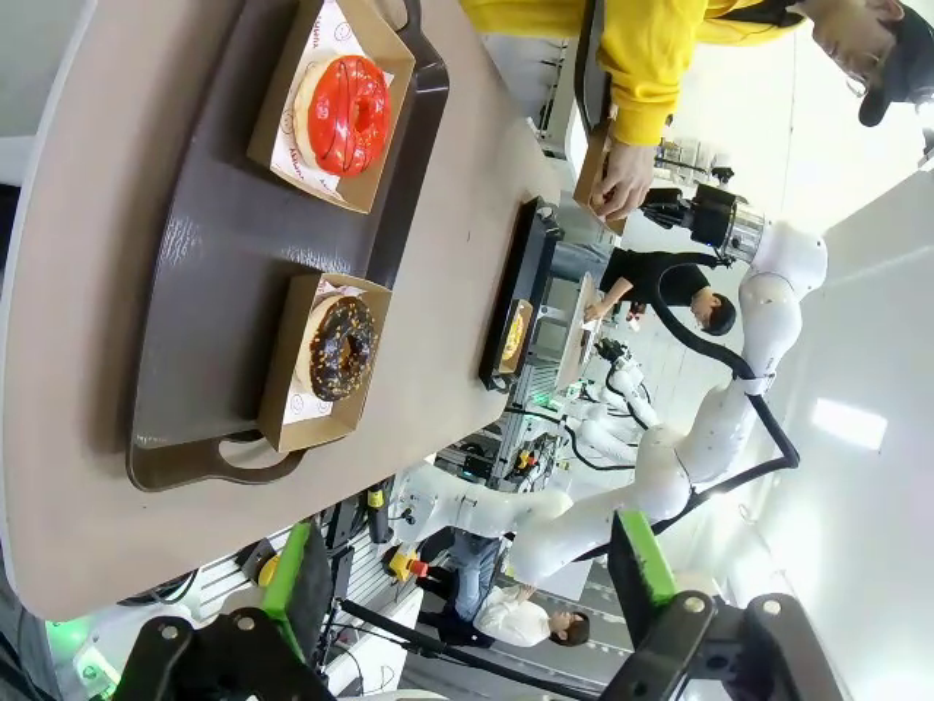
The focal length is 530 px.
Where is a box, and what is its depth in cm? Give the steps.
Location: (323, 430)
Edge pixels: (302, 448), (344, 275)
Size in the image = sqrt((344 - 302)**2 + (448 - 275)**2) = 178 px
Real size ~ 15.1 cm
Distance = focal length * real size / size in the image = 530 * 15.1 / 178 = 45.0 cm
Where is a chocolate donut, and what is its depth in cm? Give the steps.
Location: (345, 336)
Edge pixels: (318, 396), (364, 304)
Size in the image = sqrt((364 - 318)**2 + (396 - 304)**2) = 103 px
Real size ~ 9.1 cm
Distance = focal length * real size / size in the image = 530 * 9.1 / 103 = 46.8 cm
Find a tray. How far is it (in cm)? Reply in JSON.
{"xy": [523, 262], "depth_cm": 96.1}
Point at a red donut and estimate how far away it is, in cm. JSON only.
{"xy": [342, 98], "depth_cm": 33.0}
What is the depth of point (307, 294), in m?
0.377
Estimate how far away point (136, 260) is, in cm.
25.9
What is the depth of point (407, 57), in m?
0.393
